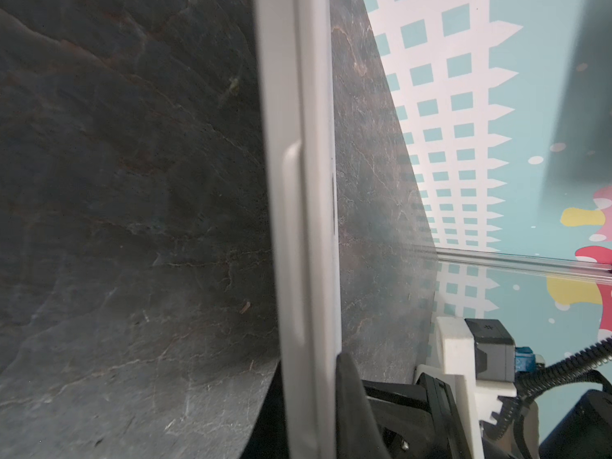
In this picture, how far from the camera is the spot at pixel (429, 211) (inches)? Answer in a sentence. As far as I can tell, the spot at pixel (429, 211) is 28.0 inches from the camera.
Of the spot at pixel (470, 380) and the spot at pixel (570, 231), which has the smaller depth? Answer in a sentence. The nearer to the camera, of the spot at pixel (470, 380) and the spot at pixel (570, 231), is the spot at pixel (470, 380).
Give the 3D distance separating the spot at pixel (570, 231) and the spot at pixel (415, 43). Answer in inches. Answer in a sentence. The direct distance between the spot at pixel (570, 231) and the spot at pixel (415, 43) works out to 22.2 inches.
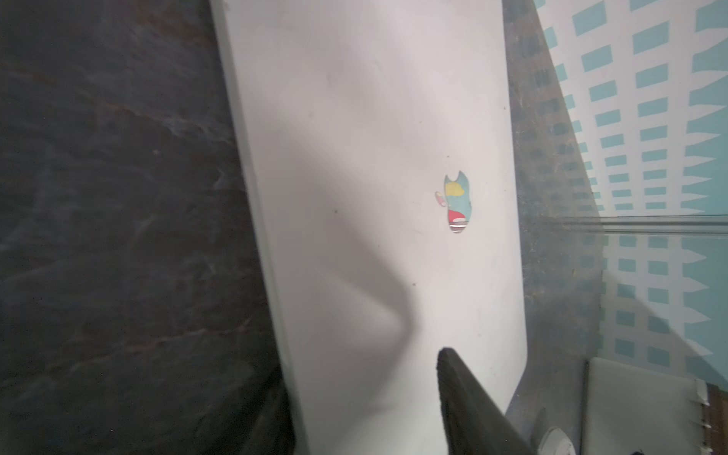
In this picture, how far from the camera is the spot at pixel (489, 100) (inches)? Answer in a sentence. As far as I can tell, the spot at pixel (489, 100) is 7.5 inches from the camera.
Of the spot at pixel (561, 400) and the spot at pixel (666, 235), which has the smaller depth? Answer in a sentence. The nearer to the camera, of the spot at pixel (561, 400) and the spot at pixel (666, 235), is the spot at pixel (561, 400).
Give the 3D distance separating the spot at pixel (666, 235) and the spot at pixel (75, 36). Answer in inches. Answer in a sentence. The direct distance between the spot at pixel (666, 235) and the spot at pixel (75, 36) works out to 37.2 inches.
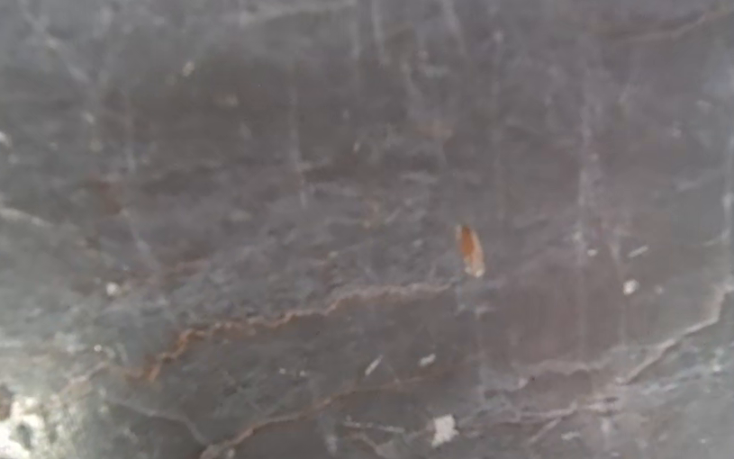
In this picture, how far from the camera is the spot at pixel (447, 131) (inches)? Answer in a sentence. As far as I can tell, the spot at pixel (447, 131) is 3.1 inches from the camera.
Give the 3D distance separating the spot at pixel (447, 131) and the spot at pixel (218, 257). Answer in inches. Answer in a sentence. The direct distance between the spot at pixel (447, 131) and the spot at pixel (218, 257) works out to 1.3 inches.
